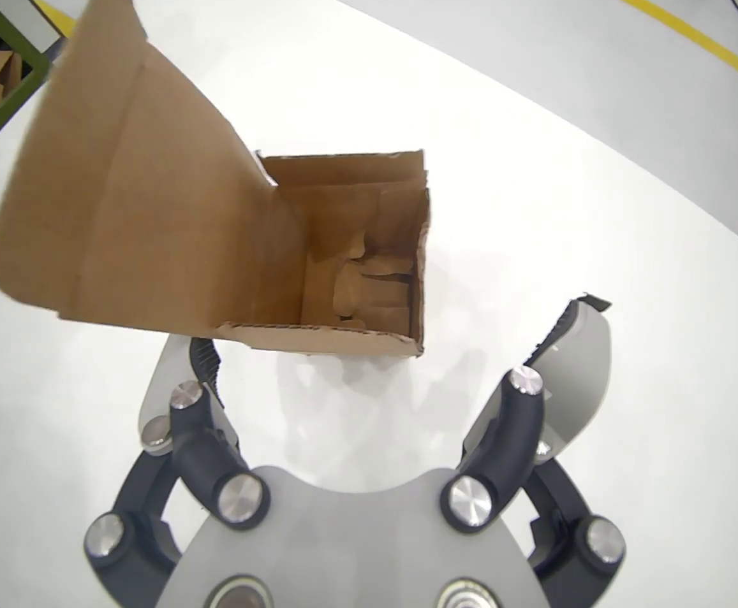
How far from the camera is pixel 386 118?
0.242 metres

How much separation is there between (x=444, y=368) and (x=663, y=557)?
0.195 meters

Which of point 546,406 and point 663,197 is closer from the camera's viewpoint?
point 546,406

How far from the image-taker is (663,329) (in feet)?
0.665

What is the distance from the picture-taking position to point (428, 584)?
0.162 ft

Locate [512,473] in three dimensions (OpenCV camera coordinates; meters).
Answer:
(0.031, 0.037, 0.066)

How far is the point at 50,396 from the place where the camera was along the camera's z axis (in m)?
0.220

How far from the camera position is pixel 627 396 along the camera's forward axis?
0.198 metres

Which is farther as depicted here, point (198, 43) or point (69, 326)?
point (198, 43)

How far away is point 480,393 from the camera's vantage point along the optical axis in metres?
0.206

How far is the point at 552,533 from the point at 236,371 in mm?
201

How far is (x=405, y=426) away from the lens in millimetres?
206

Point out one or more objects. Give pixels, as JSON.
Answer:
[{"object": "carton", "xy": [353, 246]}]

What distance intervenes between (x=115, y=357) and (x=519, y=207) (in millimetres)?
326

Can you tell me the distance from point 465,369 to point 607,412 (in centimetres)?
10.1

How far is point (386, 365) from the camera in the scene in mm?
213

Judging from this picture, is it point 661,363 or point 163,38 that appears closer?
point 661,363

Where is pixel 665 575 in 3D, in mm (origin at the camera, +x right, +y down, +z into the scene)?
(198, 184, 179)
